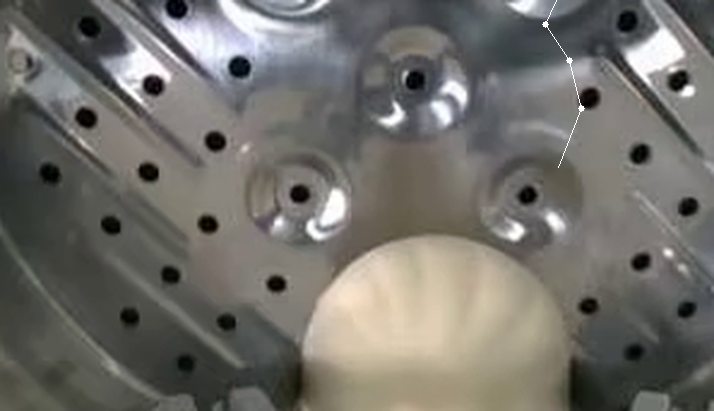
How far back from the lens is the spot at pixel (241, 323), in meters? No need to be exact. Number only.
0.27

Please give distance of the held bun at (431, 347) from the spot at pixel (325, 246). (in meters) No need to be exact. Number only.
0.05

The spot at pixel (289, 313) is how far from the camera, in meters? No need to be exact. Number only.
0.26

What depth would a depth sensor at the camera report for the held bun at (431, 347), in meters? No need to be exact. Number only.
0.25

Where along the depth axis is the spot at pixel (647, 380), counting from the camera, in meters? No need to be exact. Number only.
0.27

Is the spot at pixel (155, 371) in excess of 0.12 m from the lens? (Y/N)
Y

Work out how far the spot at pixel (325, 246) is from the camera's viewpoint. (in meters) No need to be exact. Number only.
0.25

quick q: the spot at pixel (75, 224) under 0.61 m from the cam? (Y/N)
Y

